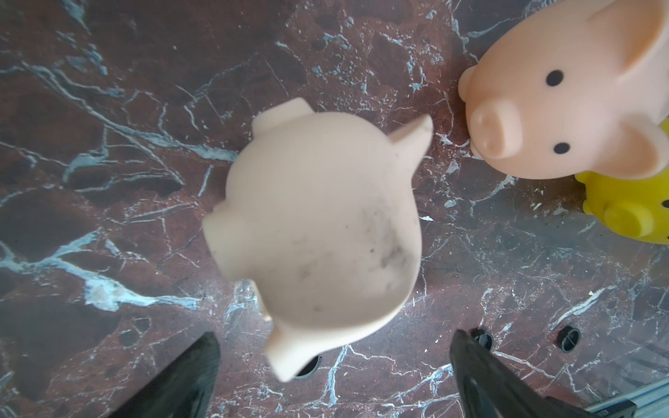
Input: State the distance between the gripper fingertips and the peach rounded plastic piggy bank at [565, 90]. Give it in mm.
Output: The fingertips are 167 mm from the peach rounded plastic piggy bank at [565, 90].
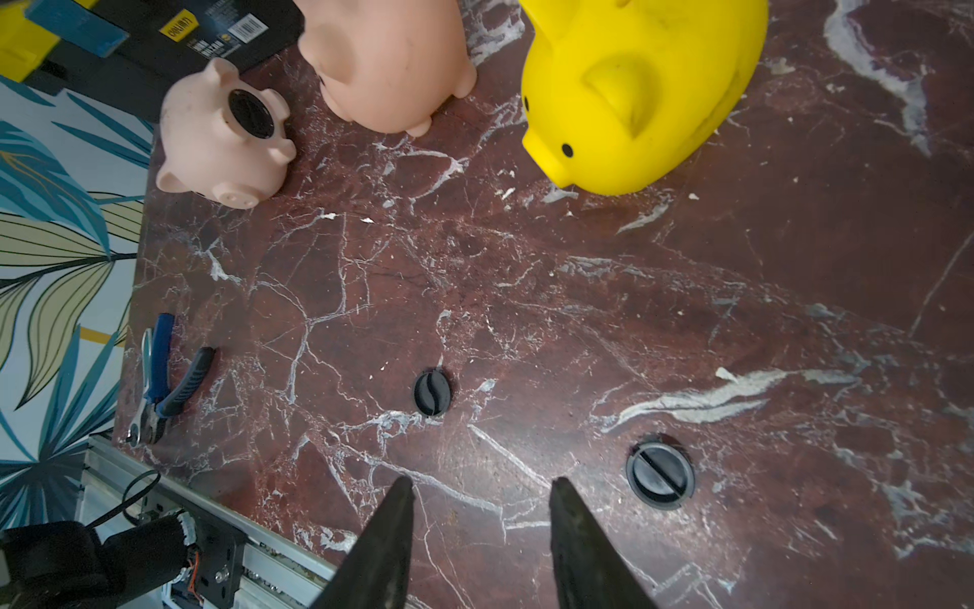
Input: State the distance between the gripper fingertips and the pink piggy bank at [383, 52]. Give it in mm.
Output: The fingertips are 244 mm from the pink piggy bank at [383, 52].
